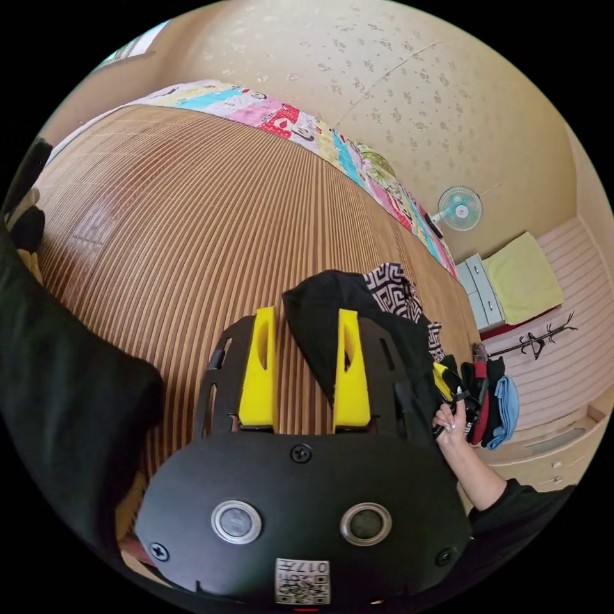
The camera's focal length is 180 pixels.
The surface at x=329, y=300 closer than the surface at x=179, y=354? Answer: no
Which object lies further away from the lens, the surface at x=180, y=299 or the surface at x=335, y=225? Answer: the surface at x=335, y=225
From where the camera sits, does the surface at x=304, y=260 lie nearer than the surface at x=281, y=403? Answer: no
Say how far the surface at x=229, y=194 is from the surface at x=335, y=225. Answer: ~0.248 meters
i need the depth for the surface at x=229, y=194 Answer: ~0.260 meters
